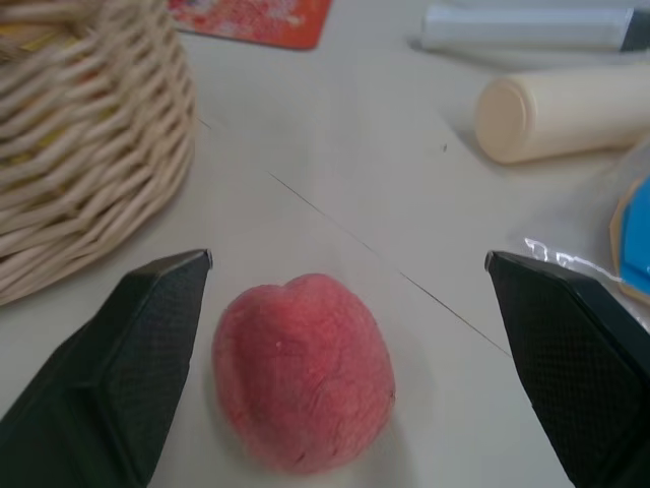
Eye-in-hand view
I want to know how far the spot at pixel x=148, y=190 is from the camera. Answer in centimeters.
Depth: 16.8 centimeters.
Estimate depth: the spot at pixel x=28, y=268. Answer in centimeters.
It's about 14.2 centimeters away.
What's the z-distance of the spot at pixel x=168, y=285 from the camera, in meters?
It's roughly 0.076 meters from the lens.
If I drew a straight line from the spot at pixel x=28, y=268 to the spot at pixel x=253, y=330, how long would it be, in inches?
~3.5 inches
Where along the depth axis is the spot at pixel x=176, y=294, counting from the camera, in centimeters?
It's 7.9 centimeters away.
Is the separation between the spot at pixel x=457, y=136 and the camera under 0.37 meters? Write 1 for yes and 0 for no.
1
